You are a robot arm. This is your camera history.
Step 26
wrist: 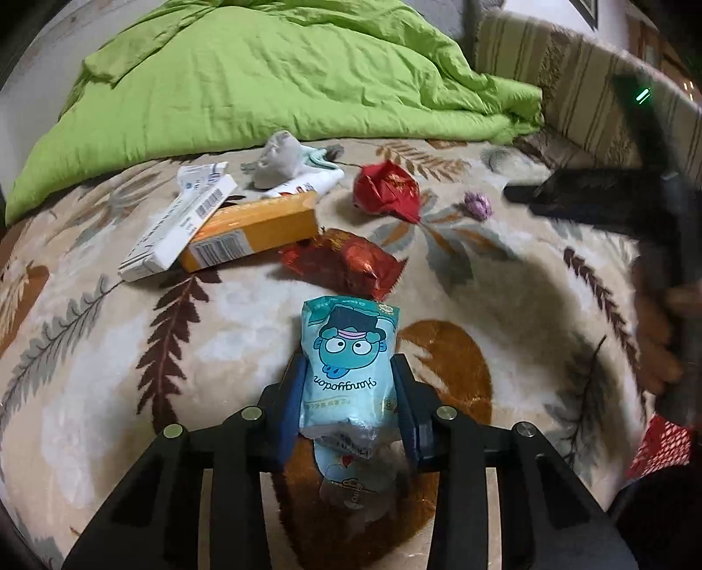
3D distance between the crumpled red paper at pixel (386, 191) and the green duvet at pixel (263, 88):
323 mm
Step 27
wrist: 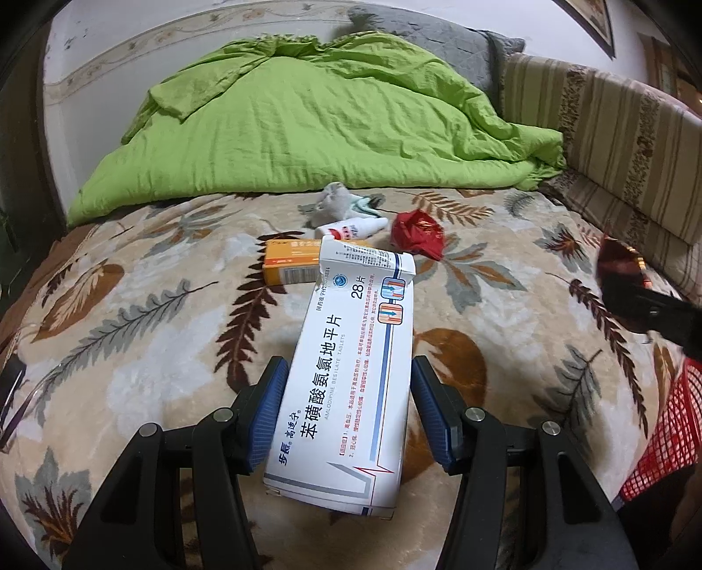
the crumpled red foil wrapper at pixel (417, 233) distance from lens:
286 mm
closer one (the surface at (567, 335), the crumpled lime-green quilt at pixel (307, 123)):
the surface at (567, 335)
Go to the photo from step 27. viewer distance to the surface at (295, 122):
448 mm
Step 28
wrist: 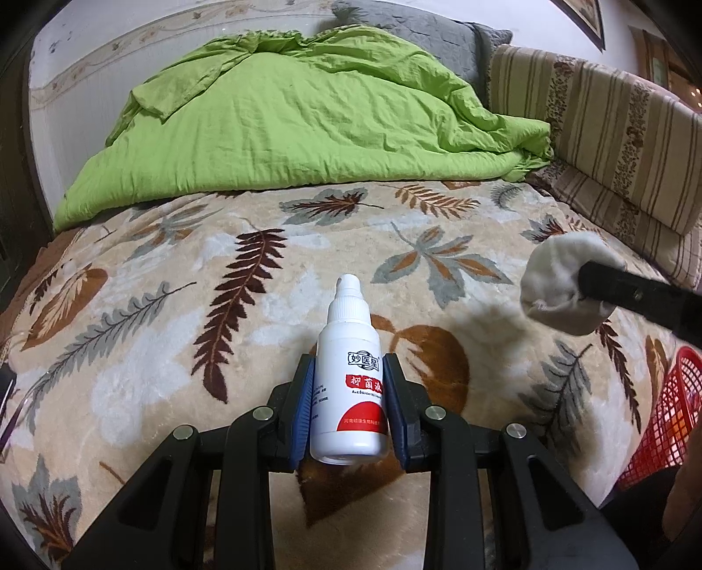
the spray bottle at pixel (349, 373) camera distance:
97 mm
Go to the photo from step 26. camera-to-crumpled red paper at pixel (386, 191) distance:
215 mm
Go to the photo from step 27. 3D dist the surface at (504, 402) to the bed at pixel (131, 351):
293 mm
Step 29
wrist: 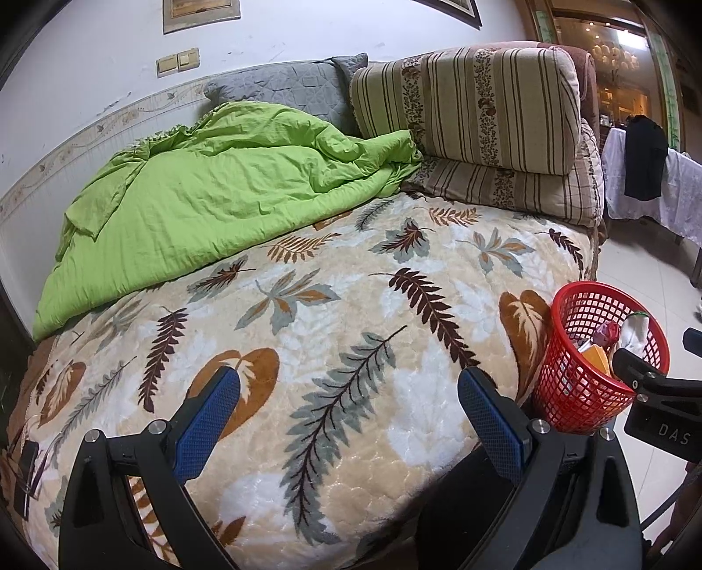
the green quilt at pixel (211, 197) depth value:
604 mm
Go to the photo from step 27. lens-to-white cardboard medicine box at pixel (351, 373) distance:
108 mm
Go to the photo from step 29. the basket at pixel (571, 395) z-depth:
227 mm
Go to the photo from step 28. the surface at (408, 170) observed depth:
477 mm
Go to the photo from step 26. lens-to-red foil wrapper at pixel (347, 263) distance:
158 mm
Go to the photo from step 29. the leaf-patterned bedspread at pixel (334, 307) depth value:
363 mm
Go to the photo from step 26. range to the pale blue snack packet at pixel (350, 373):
101 mm
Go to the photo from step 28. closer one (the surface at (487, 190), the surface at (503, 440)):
the surface at (503, 440)
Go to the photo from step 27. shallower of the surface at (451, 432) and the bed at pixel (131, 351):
the surface at (451, 432)
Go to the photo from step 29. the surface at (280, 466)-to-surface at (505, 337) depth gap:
85 mm
